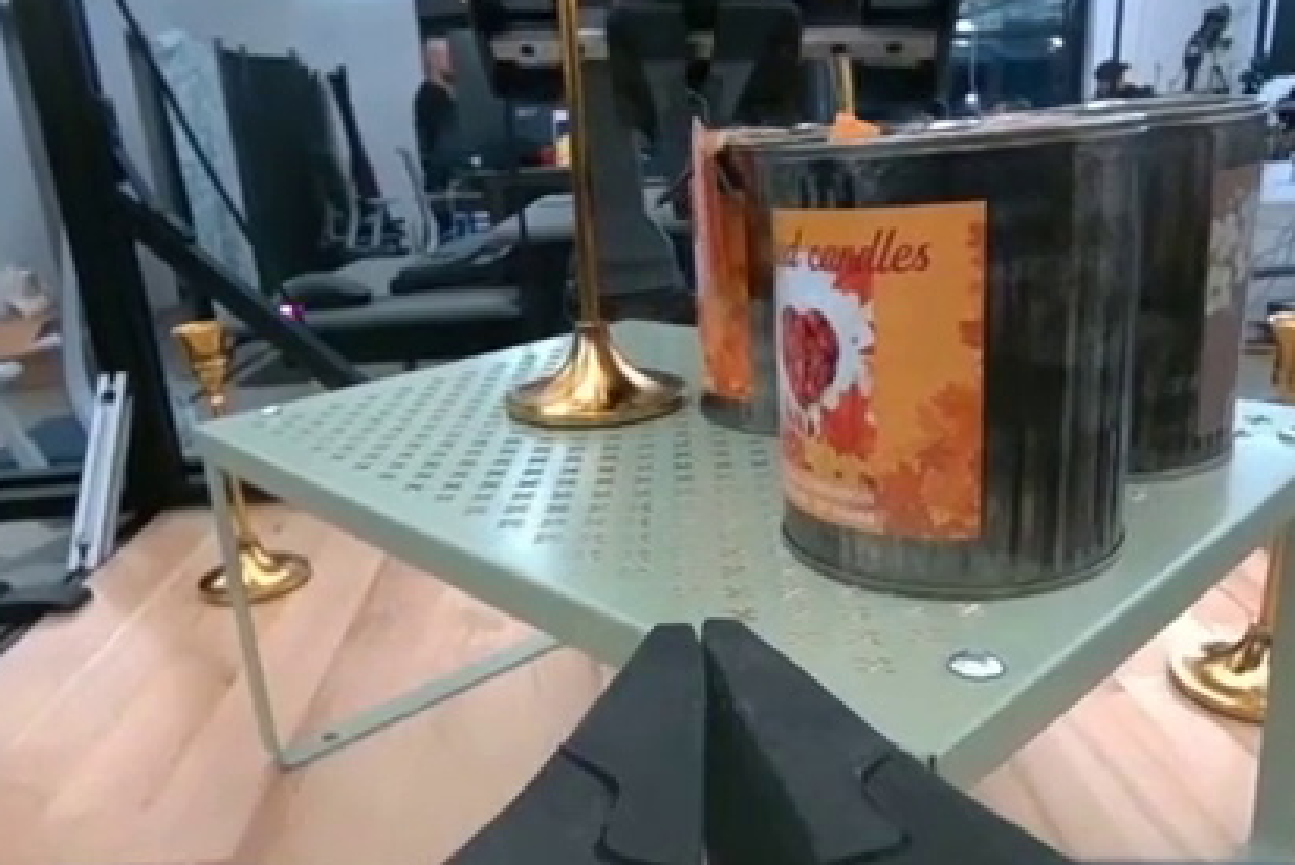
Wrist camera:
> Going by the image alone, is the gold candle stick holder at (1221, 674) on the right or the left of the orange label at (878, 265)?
right
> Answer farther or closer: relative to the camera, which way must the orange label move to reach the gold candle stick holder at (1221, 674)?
farther
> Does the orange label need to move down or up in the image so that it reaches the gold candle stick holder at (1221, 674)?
down
